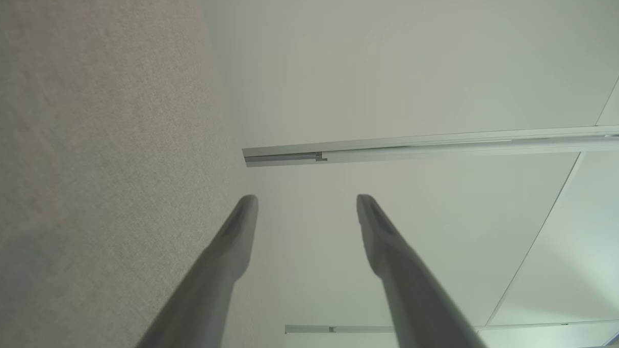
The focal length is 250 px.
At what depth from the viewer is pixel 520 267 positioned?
3.147ft

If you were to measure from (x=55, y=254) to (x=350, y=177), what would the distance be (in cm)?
71.7

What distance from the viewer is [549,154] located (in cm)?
69.6

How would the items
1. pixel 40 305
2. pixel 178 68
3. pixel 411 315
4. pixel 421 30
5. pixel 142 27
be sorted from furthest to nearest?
pixel 421 30
pixel 178 68
pixel 142 27
pixel 40 305
pixel 411 315

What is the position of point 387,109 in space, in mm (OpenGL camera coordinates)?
(209, 171, -670)

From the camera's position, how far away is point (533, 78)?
1.991 feet

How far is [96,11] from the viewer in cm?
14.9

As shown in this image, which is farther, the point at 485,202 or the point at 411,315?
the point at 485,202

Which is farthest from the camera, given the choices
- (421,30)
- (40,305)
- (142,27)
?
(421,30)

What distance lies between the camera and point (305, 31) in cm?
57.4

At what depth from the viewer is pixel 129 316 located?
0.526ft

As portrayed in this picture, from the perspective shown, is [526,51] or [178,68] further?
[526,51]

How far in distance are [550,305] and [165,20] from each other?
1.718 m

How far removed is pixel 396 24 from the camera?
22.16 inches

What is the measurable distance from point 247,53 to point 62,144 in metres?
0.545

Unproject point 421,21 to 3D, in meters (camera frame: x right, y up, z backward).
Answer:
(0.251, 0.340, -0.558)

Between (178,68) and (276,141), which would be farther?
(276,141)

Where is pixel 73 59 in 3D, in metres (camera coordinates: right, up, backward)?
(-0.129, 0.063, -0.133)

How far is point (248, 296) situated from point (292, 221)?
1.686 feet

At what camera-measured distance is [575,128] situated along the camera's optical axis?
2.164ft

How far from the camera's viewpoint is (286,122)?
2.276 feet

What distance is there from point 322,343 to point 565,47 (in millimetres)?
1523

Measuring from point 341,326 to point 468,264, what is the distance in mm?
700
